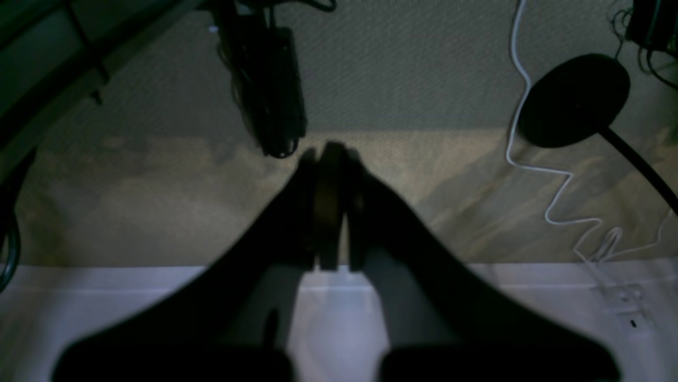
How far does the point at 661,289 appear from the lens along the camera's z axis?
0.896 m

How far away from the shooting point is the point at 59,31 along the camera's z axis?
0.142 m

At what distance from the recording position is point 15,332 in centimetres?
76.9

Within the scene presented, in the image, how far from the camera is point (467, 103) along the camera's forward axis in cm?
58.0

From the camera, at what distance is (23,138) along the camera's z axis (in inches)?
5.12

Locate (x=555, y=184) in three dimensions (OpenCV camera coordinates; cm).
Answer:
(55.0, -1.7, 73.7)

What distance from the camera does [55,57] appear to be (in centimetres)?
14.1

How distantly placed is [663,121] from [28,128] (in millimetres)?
990

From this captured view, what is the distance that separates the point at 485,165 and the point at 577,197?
1.013ft

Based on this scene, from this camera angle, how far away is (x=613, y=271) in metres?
0.940

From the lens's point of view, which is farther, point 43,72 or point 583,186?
point 583,186

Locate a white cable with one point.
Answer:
[533,168]

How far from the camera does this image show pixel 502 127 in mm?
620

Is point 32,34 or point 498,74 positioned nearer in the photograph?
point 32,34

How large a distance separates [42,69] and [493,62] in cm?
60.4

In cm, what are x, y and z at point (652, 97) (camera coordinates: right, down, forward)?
(64.2, -19.3, 58.4)

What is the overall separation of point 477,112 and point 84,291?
46.12 inches
